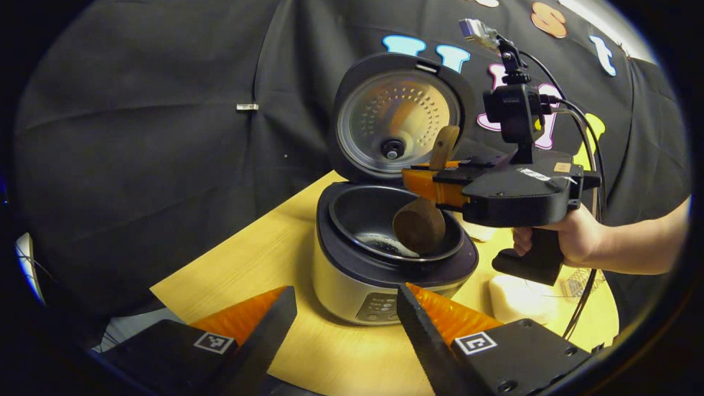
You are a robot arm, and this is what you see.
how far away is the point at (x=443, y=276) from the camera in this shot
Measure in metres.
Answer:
0.237
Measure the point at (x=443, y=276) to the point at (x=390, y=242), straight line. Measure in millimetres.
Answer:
199
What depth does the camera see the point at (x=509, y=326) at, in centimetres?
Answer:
6.7
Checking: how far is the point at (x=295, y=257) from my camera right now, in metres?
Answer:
0.413
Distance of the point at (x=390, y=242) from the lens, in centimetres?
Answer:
43.4
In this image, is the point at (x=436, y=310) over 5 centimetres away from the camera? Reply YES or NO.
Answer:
YES
